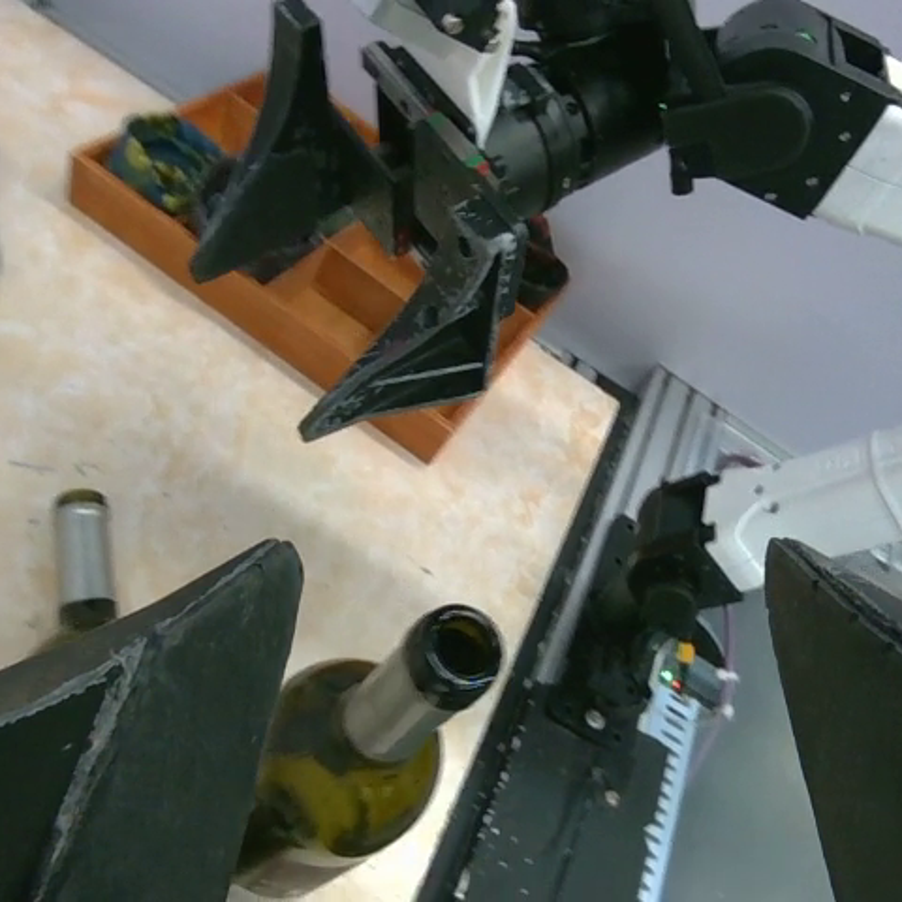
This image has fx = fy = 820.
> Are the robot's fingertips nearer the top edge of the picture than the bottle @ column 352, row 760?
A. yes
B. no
A
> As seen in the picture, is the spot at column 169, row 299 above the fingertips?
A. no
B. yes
B
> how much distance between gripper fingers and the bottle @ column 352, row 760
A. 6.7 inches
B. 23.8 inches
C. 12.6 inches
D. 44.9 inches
A
